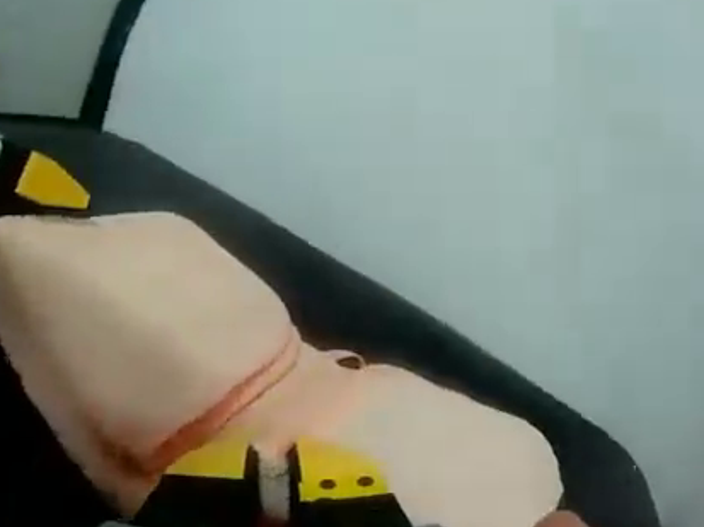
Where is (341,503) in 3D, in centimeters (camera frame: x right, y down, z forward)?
(0.0, 5.8, 7.4)

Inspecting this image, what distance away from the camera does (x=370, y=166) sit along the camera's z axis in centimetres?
46.2

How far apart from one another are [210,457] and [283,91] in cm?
51.7

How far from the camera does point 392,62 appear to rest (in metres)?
0.43

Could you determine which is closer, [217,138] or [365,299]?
[365,299]

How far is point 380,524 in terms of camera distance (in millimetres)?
65

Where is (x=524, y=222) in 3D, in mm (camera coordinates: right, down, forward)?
(208, -49, 394)

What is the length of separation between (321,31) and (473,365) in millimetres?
489

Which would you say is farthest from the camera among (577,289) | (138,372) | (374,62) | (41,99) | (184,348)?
(41,99)

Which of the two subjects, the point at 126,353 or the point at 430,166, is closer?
the point at 126,353

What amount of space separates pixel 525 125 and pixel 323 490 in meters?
0.43

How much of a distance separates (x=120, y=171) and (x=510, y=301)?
1.799 feet

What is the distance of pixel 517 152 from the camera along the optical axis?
1.268 feet

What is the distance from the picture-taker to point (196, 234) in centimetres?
22.3

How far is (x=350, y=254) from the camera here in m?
0.49

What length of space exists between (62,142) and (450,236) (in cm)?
61.9

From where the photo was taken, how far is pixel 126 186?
374 millimetres

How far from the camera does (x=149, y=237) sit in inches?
7.31

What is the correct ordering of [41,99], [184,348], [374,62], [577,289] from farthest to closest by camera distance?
[41,99]
[374,62]
[577,289]
[184,348]

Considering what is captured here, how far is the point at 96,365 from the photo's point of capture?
0.11m

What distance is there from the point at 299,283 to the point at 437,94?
293mm

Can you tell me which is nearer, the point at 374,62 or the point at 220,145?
the point at 374,62

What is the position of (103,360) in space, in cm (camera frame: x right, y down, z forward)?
(-9.4, 3.8, 11.1)
